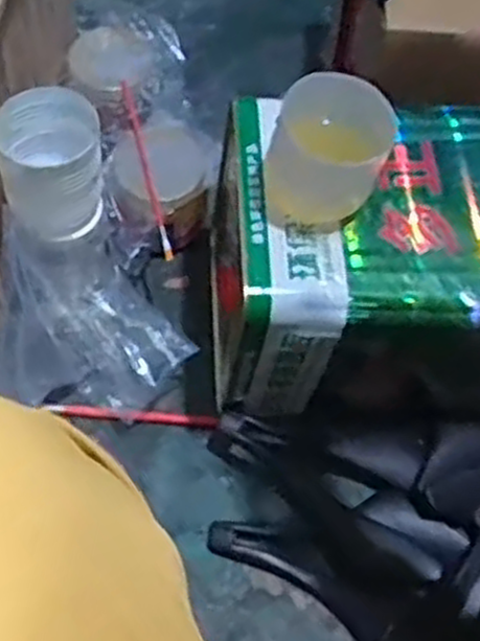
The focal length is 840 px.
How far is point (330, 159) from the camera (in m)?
0.62
